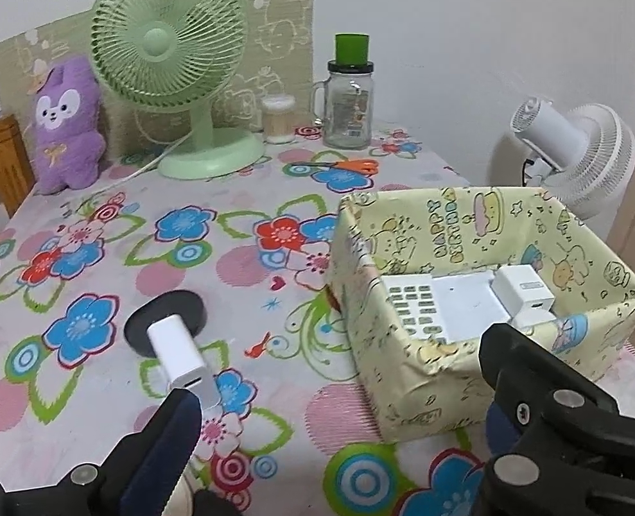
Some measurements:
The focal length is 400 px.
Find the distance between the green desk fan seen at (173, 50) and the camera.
Approx. 40.3 cm

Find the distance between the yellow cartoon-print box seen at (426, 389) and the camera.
Approx. 18.7 cm

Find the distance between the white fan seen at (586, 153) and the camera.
Approx. 65.5 cm

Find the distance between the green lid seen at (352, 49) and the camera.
Approx. 53.5 cm

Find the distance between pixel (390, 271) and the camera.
Approx. 33.1 cm

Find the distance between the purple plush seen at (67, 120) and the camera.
Approx. 50.9 cm

